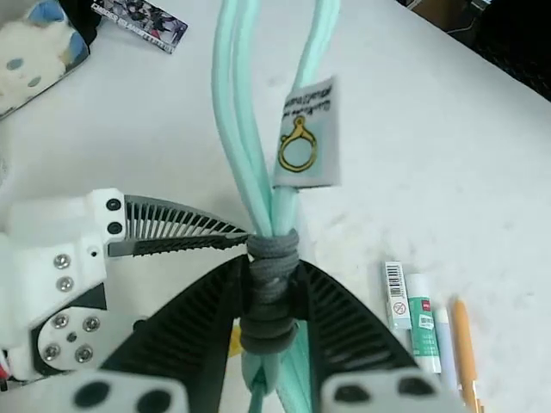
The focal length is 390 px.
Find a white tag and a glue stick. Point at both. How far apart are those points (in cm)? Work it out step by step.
White tag: pixel (306, 138), depth: about 12.1 cm
Glue stick: pixel (420, 323), depth: about 31.5 cm
Offset across the image: about 15.5 cm
Depth offset = 31.5 - 12.1 = 19.4 cm
Straight-line distance = sqrt(offset across the image^2 + depth offset^2) = sqrt(15.5^2 + 19.4^2) = 24.8 cm
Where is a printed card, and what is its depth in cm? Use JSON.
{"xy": [143, 21], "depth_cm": 42.3}
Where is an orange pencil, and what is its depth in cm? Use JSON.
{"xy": [465, 353], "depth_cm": 31.7}
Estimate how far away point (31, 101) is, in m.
0.41
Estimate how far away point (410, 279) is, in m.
0.33
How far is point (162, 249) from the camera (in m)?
0.19
